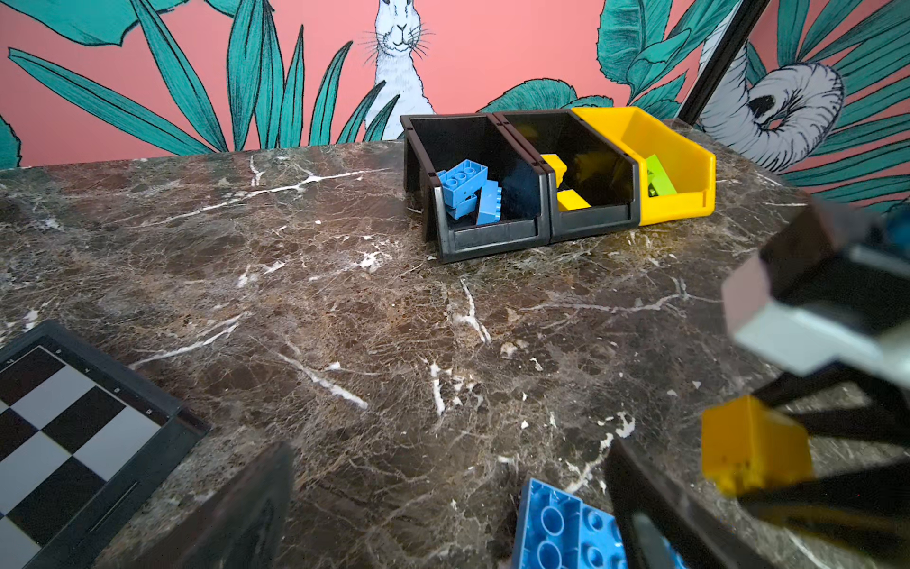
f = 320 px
**How far is the small yellow brick at pixel [753, 443] laterally from where the fingertips are? No need to be exact.**
16 cm to the right.

**I need the approach-axis distance from the fingertips to the small yellow brick at pixel [753, 443]. No need to be exact.**
Approximately 4 cm.

